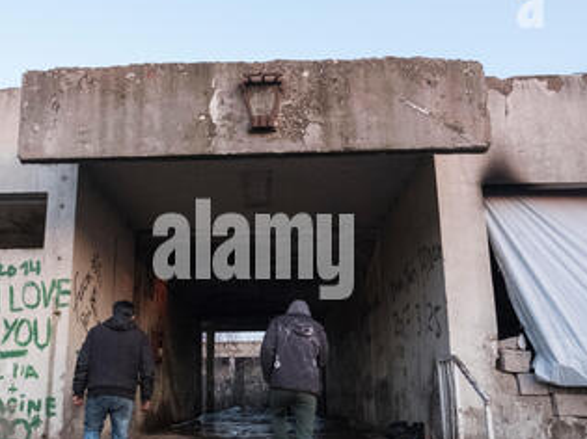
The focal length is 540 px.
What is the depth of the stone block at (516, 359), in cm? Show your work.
Endpoints: (497, 360), (531, 360)
Actual size ≈ 36.5 cm
Size in the image = 531 - 497 = 34 px
Depth = focal length · actual size / size in the image = 540 · 36.5 / 34 = 579.7 cm
